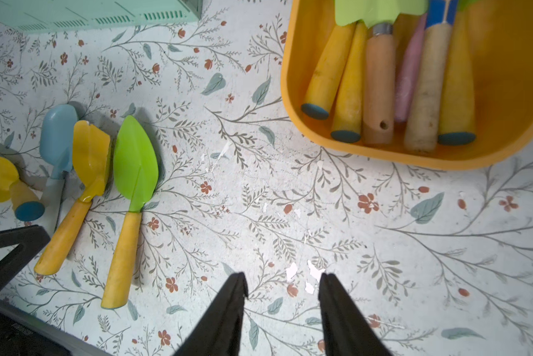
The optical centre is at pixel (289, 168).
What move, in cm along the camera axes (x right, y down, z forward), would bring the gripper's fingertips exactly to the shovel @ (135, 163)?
(-18.8, -5.2, 17.1)
